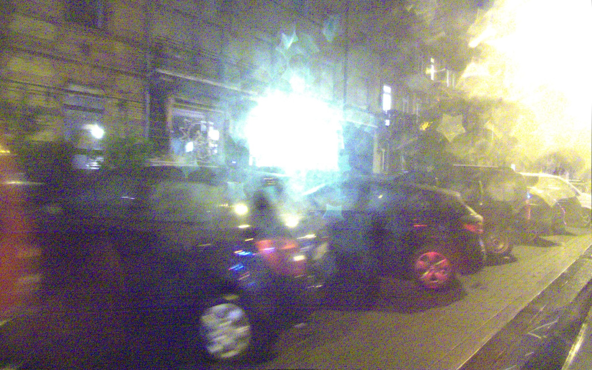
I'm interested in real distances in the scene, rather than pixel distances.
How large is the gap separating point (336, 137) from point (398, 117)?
5.93 m

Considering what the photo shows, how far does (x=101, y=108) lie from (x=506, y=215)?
11448mm

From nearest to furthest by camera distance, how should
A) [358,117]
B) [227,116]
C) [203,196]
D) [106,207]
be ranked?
[203,196]
[106,207]
[227,116]
[358,117]

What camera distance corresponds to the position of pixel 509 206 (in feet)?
20.5

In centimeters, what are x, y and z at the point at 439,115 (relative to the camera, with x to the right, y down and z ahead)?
(870, -376, 1801)

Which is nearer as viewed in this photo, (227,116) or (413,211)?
(413,211)

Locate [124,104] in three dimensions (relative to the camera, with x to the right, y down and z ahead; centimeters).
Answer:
(-550, -242, 1007)

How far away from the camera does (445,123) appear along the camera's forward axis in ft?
56.6

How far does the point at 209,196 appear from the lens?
8.31 feet

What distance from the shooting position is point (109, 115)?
9766mm

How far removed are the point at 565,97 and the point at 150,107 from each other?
1854 inches

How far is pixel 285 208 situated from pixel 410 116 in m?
18.2

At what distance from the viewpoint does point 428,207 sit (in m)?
4.43

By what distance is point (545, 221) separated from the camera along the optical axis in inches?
310

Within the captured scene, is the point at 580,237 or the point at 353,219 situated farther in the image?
the point at 580,237

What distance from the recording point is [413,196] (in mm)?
4475

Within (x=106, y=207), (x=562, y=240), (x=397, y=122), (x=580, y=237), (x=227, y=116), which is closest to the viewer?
(x=106, y=207)

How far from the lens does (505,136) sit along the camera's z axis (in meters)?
34.7

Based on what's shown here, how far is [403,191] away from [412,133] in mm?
17216

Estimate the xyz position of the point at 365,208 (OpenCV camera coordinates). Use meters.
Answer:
(1.09, 0.39, 4.53)

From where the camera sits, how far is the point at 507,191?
22.2ft

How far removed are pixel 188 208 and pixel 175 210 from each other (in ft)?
0.50
